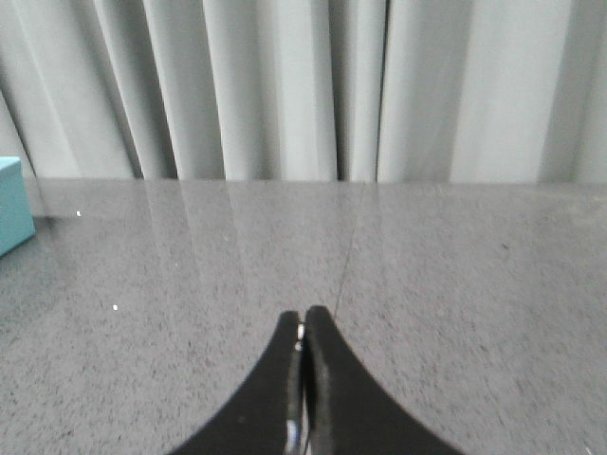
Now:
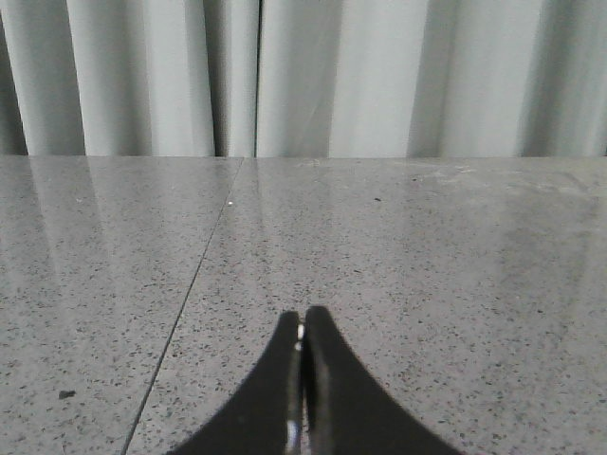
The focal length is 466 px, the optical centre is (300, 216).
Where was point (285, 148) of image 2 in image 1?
[405, 172]
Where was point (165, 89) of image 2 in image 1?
[294, 118]
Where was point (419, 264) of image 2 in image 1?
[545, 338]
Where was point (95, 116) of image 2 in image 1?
[232, 142]
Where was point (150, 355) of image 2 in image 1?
hidden
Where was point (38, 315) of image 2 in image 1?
[206, 365]
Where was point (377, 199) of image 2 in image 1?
[502, 244]
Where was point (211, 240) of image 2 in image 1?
[338, 289]
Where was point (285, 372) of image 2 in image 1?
on the gripper
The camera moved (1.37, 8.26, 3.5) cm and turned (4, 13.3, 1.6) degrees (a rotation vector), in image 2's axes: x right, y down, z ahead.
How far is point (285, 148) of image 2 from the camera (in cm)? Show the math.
Same point in image 1: (405, 172)
Lens distortion: small
Without the rotation = (405, 172) rotated by (-4, -13.3, -1.6) degrees = (294, 204)
Parallax in y = 204 − 148 = 56 px
Pixels from centre = 204 − 216 = -12 px
Depth = (focal length × move down − pixels from centre × move ahead) / parallax = (466 × 8.26 − (-12) × 3.5) / 56 = (3849.16 − (-42)) / 56 = 3891.16 / 56 = 69.5 cm
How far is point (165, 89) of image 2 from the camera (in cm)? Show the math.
Same point in image 1: (294, 118)
Lens distortion: small
Without the rotation = (294, 118) rotated by (-4, -13.3, -1.6) degrees = (182, 151)
Parallax in y = 151 − 89 = 62 px
Pixels from centre = 151 − 216 = -65 px
Depth = (focal length × move down − pixels from centre × move ahead) / parallax = (466 × 8.26 − (-65) × 3.5) / 62 = (3849.16 − (-227.5)) / 62 = 4076.66 / 62 = 65.8 cm
